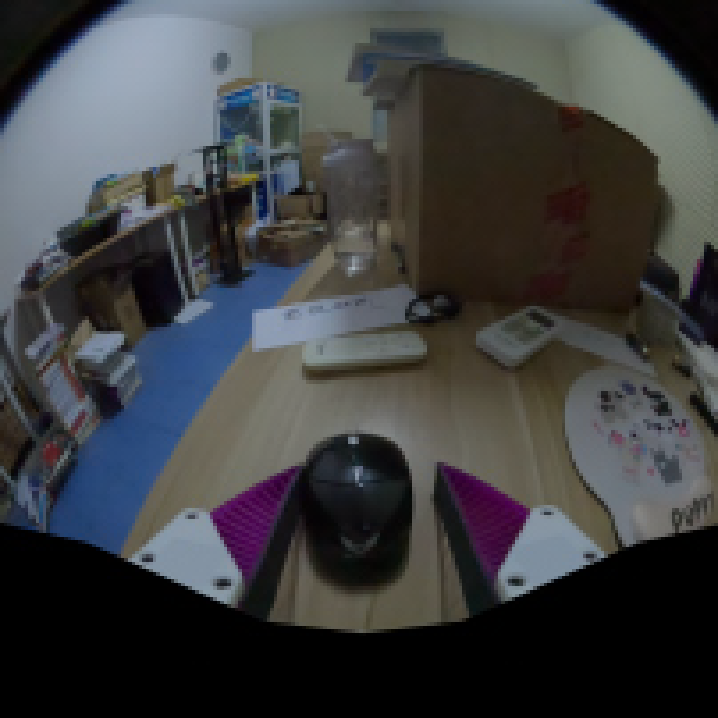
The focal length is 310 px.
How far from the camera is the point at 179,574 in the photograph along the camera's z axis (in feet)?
0.20

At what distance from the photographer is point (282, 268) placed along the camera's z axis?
2532 millimetres

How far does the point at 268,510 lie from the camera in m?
0.12

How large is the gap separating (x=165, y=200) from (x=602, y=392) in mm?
2616

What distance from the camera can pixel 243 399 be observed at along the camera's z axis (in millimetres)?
269

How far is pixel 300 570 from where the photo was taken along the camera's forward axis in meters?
0.15

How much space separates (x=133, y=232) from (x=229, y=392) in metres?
2.46

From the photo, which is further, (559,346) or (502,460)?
(559,346)

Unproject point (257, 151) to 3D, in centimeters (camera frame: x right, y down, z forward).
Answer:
(-107.5, -217.2, 259.7)

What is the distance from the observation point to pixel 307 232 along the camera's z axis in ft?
8.37

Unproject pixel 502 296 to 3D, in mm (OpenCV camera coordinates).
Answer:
(203, -87, 400)

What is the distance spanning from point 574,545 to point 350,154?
0.48 metres

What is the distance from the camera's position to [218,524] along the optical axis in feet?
0.32

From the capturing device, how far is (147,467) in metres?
0.96

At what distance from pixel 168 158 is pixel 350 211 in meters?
2.83

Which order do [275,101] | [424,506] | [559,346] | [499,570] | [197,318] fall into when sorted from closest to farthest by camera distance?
1. [499,570]
2. [424,506]
3. [559,346]
4. [197,318]
5. [275,101]

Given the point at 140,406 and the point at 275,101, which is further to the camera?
the point at 275,101

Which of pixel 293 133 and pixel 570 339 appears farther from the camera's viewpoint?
pixel 293 133

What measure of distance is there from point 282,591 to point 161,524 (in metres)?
0.10

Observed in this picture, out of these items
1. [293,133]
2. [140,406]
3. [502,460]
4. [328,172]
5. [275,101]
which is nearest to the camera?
[502,460]

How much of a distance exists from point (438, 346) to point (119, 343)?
1.44 metres

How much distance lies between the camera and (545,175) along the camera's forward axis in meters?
0.28

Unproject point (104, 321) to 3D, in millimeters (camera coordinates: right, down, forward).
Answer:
(-1663, -229, 1498)
